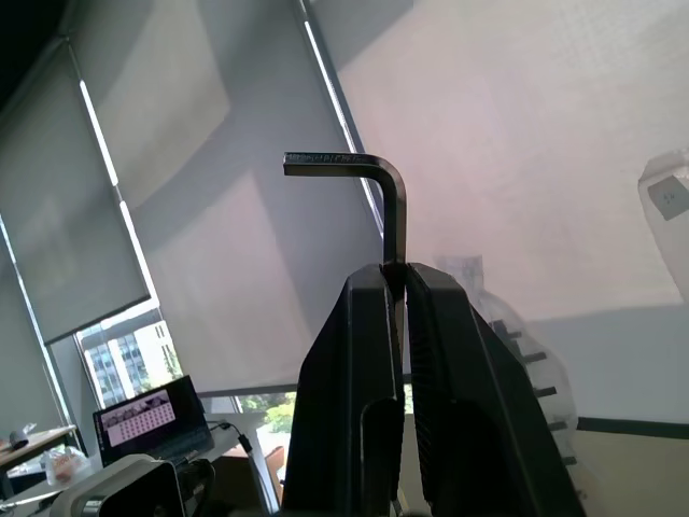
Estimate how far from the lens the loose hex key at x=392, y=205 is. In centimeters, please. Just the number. 10.4
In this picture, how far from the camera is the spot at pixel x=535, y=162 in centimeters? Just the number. 78.1
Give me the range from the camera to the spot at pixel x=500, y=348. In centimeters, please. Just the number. 7.0
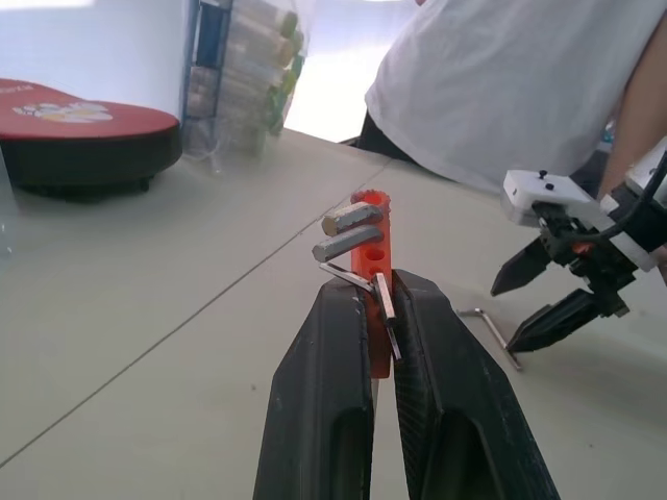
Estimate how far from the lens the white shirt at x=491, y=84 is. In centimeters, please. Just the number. 62.9
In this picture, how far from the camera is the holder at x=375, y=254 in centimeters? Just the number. 9.6
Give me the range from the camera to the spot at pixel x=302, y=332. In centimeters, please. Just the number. 7.3
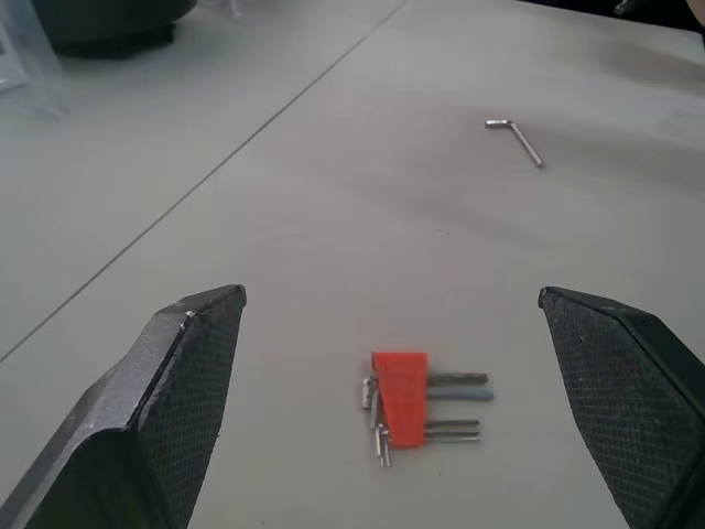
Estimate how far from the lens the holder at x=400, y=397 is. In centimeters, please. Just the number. 20.9
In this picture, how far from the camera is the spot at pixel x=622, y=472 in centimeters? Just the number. 7.2
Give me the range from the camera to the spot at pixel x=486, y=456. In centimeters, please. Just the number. 19.3
